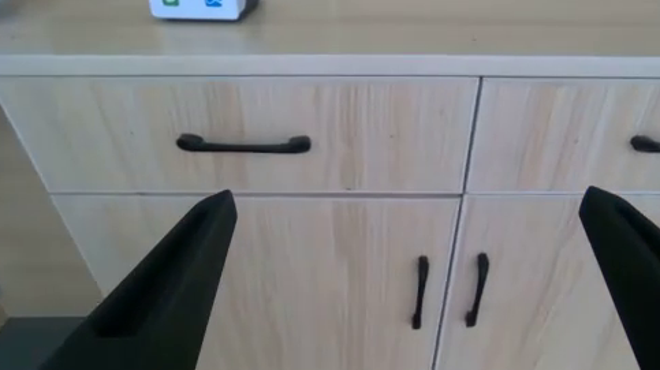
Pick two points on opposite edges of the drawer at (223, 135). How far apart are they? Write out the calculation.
True size ≈ 43.2 cm
Opposite edges: (19, 135), (468, 135)
Size in the image = 468 - 19 = 449 px
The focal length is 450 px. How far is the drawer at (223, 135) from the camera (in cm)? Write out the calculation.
Distance = focal length × true size / size in the image = 450 × 43.2 / 449 = 43.3 cm
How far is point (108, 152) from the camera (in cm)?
44.0
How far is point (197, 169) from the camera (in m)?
0.45
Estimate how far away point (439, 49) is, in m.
0.39
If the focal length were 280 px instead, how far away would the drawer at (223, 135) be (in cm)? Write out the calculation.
Distance = focal length × true size / size in the image = 280 × 43.2 / 449 = 26.9 cm
